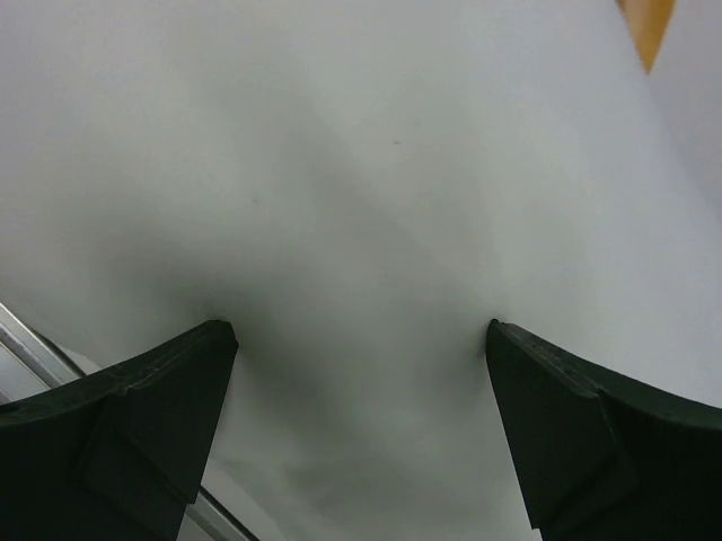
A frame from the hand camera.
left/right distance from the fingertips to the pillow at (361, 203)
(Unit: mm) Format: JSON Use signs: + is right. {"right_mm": 3}
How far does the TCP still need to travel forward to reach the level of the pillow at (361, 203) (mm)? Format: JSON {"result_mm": 20}
